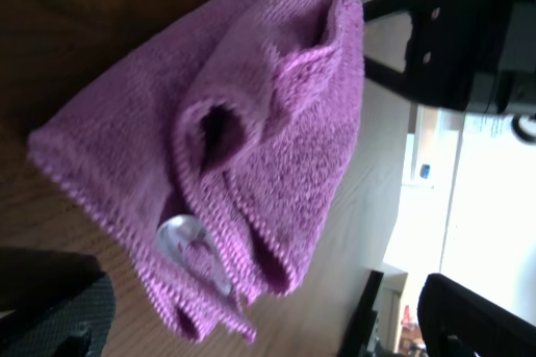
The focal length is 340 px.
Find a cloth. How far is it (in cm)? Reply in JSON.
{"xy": [207, 132], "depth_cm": 8.7}
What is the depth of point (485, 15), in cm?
15.7
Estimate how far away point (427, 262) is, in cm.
279.3
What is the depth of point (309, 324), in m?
0.30
